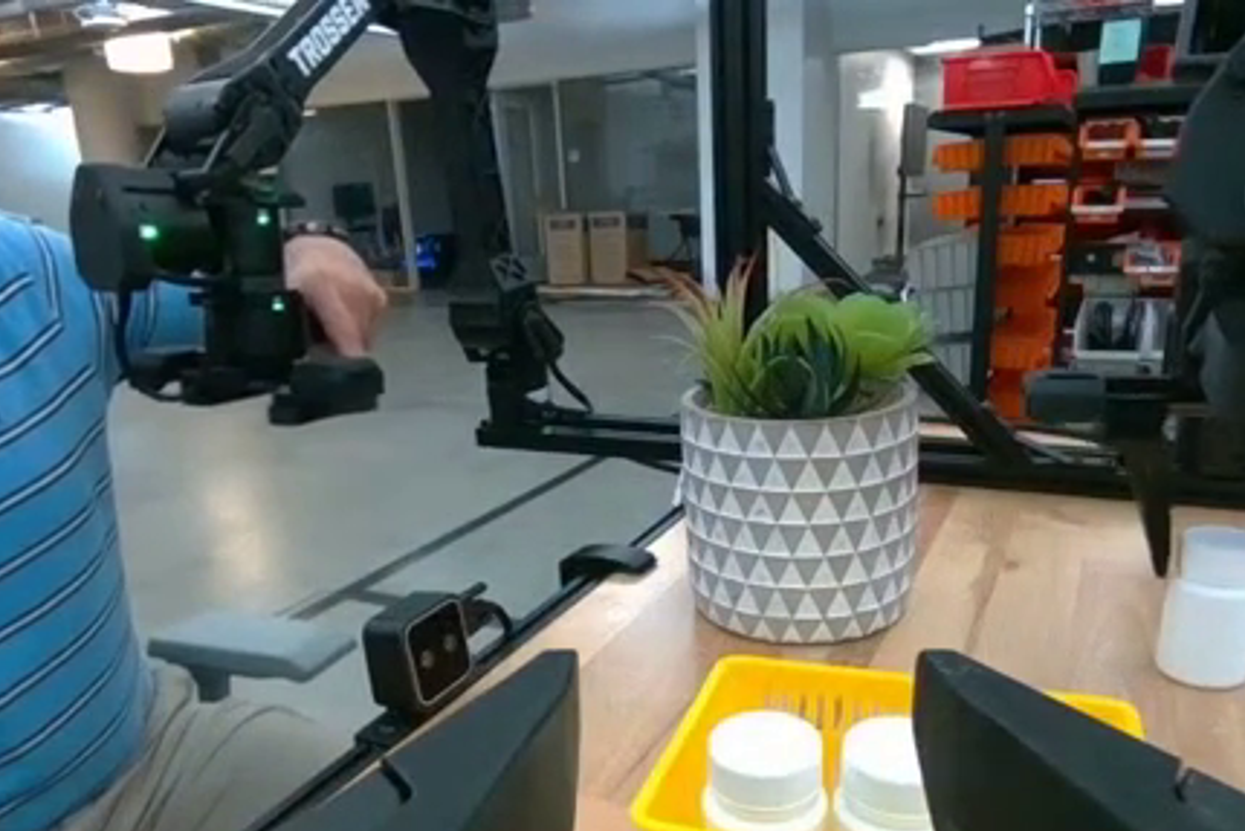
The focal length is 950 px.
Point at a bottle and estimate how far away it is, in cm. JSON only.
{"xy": [1217, 592], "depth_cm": 42.8}
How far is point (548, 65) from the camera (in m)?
4.55
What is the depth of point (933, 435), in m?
0.78
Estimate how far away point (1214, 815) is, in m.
0.07
